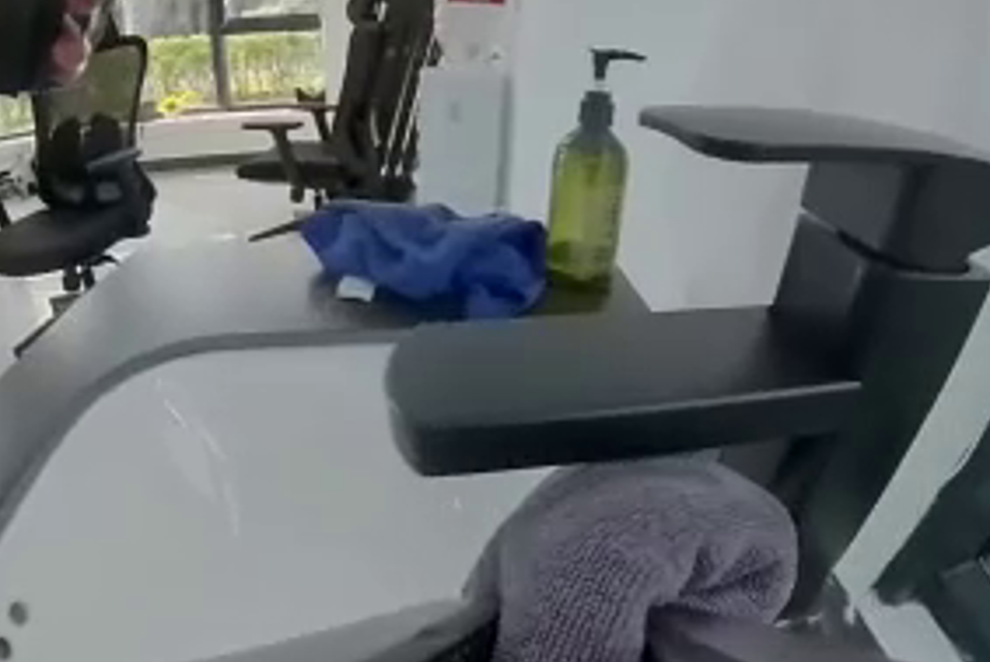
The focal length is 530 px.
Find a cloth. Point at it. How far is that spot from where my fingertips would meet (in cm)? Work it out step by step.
Where the fingertips would meet: pixel (516, 591), depth ≈ 10.7 cm
Cloth: pixel (435, 257), depth ≈ 38.2 cm
Forward = object depth - fingertip depth = 38.2 - 10.7 = 27.5 cm
Right of the fingertips ≈ -7.7 cm
Down from the fingertips ≈ -11.6 cm
Distance = √(forward² + right² + down²) = √(27.5² + (-7.7)² + (-11.6)²) = 30.8 cm
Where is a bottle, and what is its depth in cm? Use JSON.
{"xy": [589, 159], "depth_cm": 38.5}
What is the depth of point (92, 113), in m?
1.46
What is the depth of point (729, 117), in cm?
9.9
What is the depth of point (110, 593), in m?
0.18
